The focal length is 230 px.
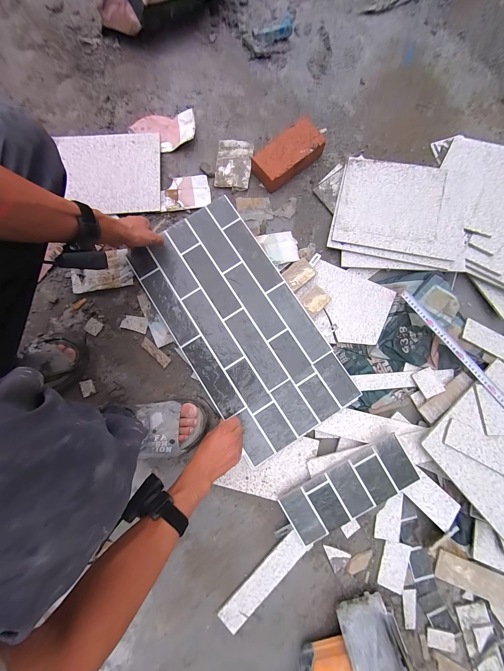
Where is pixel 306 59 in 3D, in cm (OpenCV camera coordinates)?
(18.8, -95.5, 80.1)

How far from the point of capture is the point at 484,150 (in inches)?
26.27

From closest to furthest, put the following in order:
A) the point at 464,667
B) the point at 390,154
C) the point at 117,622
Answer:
the point at 117,622 → the point at 464,667 → the point at 390,154

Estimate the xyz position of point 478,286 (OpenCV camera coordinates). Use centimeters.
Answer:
(59.3, -12.9, 60.5)

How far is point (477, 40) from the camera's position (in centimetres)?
77.5

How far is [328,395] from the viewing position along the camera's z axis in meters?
0.54

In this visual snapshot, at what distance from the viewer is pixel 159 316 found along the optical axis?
0.58 meters

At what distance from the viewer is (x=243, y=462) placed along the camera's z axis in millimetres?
550

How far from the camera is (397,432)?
0.54 meters

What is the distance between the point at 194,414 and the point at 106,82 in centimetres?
105.0

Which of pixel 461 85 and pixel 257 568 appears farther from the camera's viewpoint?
pixel 461 85

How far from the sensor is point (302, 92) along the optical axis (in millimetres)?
784

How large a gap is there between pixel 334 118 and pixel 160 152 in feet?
1.86

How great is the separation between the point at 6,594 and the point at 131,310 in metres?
0.56

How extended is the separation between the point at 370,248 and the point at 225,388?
0.52m

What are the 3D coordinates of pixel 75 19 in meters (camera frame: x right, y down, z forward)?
(-0.585, -1.045, 0.766)

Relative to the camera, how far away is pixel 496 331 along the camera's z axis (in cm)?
60.6

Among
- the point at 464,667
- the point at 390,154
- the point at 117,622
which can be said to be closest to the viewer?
the point at 117,622

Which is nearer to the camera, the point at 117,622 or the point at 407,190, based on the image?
the point at 117,622

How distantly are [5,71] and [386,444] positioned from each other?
1.48 meters

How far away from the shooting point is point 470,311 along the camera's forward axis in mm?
628

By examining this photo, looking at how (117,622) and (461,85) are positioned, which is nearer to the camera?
(117,622)

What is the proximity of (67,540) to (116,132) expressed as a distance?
3.164 ft
